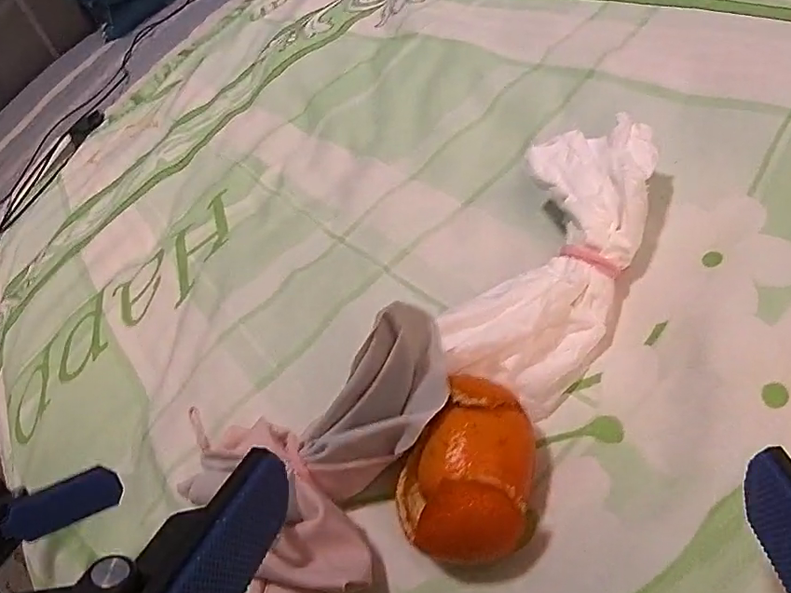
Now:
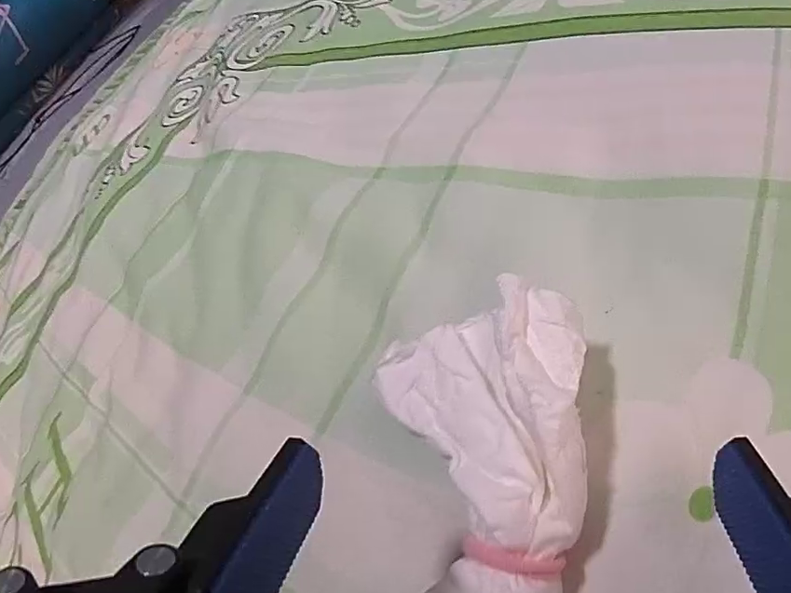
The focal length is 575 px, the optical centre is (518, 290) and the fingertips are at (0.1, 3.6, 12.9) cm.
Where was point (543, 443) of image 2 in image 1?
[625, 194]
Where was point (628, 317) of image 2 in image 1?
[687, 166]
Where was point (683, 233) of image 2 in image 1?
[734, 128]
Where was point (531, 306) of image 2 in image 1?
[632, 131]
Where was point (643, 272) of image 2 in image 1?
[703, 146]
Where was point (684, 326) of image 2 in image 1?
[722, 174]
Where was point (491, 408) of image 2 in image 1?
[597, 174]
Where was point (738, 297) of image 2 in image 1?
[758, 166]
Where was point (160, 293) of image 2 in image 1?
[341, 118]
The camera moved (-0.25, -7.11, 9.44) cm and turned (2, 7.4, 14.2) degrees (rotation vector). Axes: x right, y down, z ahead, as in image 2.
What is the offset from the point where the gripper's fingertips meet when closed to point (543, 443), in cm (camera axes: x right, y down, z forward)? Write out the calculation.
Same point in image 1: (625, 194)
Lens distortion: small
Corrected for the turn = (625, 194) rotated by (-2, -7.4, -14.2) degrees = (526, 202)
Disparity in y = 202 − 443 = -241 px
Pixels from centre = 202 − 290 = -88 px
Depth = (focal length × move down − pixels from centre × move ahead) ÷ disparity = (575 × (-7.11) − (-88) × 9.44) ÷ (-241) = (-4088.25 − (-830.72)) ÷ (-241) = -3257.53 ÷ (-241) = 13.5 cm
Right of the camera = (x − centre x) × depth ÷ focal length = (543 − 518) × 13.5 ÷ 575 = 0.6 cm
Down from the camera = (y − centre y) × depth ÷ focal length = (443 − 290) × 13.5 ÷ 575 = 3.6 cm
Offset = (right, down, depth) − fingertips = (0.6, 3.6, 13.5) − (0.1, 3.6, 12.9) = (0.5, 0.0, 0.6) cm
Is that point where the fingertips would close? maybe
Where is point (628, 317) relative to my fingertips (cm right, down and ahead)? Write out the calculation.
Same point in image 1: (687, 166)
Lens distortion: too large to triangulate
Depth ≈ 17.0 cm
Right of the camera = (x − centre x) × depth ÷ focal length = (628 − 518) × 17.0 ÷ 575 = 3.3 cm
Down from the camera = (y − centre y) × depth ÷ focal length = (317 − 290) × 17.0 ÷ 575 = 0.8 cm
Offset = (right, down, depth) − fingertips = (3.3, 0.8, 17.0) − (0.1, 3.6, 12.9) = (3.2, -2.8, 4.1) cm
Is that point where the fingertips would close? no
